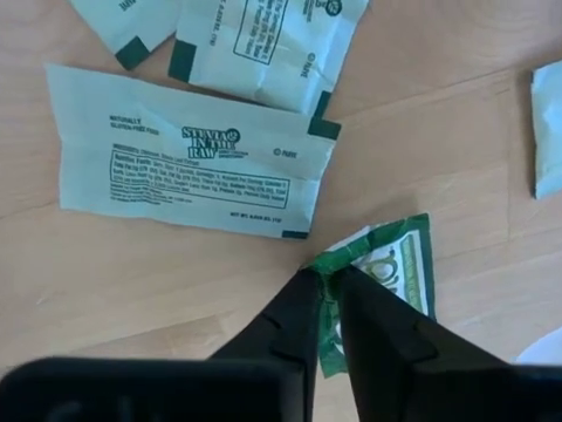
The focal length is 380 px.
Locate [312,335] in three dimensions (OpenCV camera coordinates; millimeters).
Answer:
(6, 24, 74)

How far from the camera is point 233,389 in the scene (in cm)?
3.5

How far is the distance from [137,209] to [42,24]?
0.042m

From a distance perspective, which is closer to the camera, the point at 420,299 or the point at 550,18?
the point at 550,18

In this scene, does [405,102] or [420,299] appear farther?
[420,299]

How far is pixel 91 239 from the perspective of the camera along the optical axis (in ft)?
0.311

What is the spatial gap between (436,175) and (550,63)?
32 millimetres

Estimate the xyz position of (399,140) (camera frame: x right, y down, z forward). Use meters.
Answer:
(0.027, -0.016, 0.086)

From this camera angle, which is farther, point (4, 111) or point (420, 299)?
point (420, 299)

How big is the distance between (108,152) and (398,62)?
66 millimetres

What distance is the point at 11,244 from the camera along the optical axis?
9.5cm

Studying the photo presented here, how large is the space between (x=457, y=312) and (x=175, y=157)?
88 millimetres

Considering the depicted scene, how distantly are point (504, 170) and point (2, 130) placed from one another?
0.377ft

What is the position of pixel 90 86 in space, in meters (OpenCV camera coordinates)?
(-0.040, -0.026, 0.079)

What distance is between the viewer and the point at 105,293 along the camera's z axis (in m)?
0.102

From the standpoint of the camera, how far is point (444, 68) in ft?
0.260

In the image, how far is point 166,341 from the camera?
0.110 meters

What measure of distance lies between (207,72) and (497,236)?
0.267 ft

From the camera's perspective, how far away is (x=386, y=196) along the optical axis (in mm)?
92

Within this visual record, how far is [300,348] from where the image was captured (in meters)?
0.060

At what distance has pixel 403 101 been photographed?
0.269 ft
